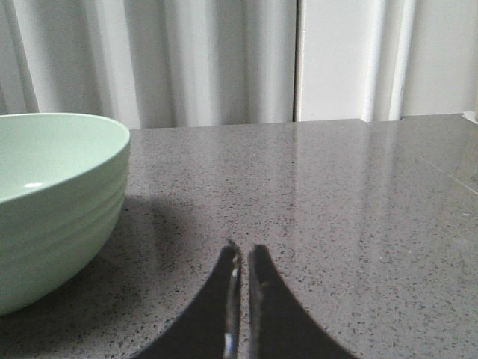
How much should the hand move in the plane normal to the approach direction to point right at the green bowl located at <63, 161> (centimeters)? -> Left: 15.3 cm; down: 3.3 cm.
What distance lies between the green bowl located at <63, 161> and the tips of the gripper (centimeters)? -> 26.1 cm.
